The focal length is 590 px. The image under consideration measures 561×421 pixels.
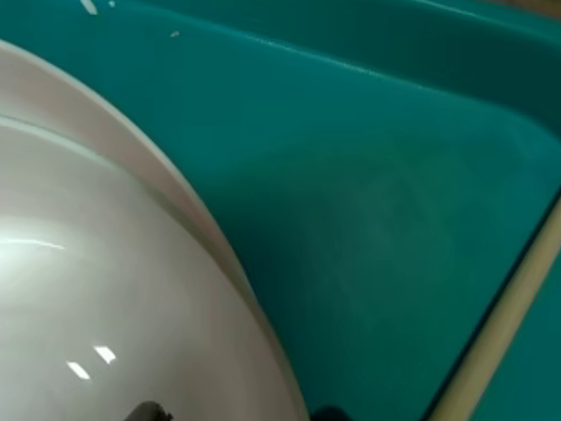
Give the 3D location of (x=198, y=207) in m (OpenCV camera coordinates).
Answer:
(-0.016, -0.001, 0.113)

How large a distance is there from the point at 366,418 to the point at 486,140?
0.223ft

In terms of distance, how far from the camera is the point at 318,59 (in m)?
0.14

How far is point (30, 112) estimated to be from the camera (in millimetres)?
114

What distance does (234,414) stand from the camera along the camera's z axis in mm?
111

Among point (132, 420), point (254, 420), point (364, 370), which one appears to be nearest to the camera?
point (132, 420)

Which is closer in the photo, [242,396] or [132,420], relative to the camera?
[132,420]

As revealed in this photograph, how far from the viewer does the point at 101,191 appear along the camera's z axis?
0.356 ft

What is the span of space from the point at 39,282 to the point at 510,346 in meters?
0.10

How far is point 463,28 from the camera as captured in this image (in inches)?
5.08

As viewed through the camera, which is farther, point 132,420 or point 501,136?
point 501,136

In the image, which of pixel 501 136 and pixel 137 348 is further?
pixel 501 136

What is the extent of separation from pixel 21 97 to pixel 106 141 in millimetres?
20

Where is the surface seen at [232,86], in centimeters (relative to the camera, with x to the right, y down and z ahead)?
(-1.1, -2.8, 13.7)

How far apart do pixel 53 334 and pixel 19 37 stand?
0.07m

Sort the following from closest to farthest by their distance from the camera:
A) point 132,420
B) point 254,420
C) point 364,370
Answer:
point 132,420, point 254,420, point 364,370

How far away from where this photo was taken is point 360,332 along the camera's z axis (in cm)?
13.2

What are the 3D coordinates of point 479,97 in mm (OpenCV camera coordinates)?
(45, -26, 139)

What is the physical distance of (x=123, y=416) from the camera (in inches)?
4.67

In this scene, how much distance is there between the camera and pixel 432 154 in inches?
5.43

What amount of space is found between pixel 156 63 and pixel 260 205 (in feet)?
0.14

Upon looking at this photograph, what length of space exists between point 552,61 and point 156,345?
10.2 cm

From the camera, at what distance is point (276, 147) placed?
13.6 centimetres
